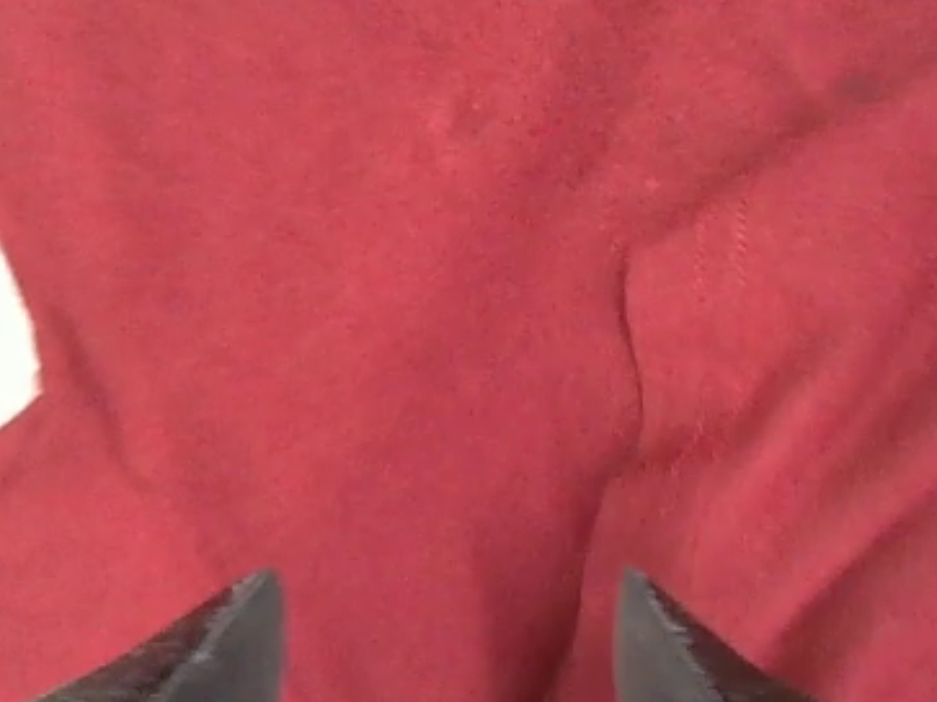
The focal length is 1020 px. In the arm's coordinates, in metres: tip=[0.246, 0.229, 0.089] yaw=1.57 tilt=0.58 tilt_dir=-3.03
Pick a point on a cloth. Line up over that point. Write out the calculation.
Cloth: pixel (783, 233)
Spot straight below the gripper: (485, 448)
Offset right in the picture ≈ 0.059 m
Offset up in the picture ≈ 0.048 m
Picture right, in the arm's axes = (cos(yaw), sin(yaw)) = (cos(1.57), sin(1.57)) = (0.001, 1.000)
Picture up, in the arm's axes = (-sin(yaw), cos(yaw)) = (-1.000, 0.001)
Move = offset right × picture right + offset up × picture up = 0.059 × (0.001, 1.000) + 0.048 × (-1.000, 0.001) = (-0.048, 0.059) m
Target = tip + move = (0.246, 0.229) + (-0.048, 0.059) = (0.198, 0.288) m
Distance to move = √((-0.048)² + 0.059²) = 0.076 m
Lined up before the move (within 0.02 m)? 0.076 ≥ 0.02, so no
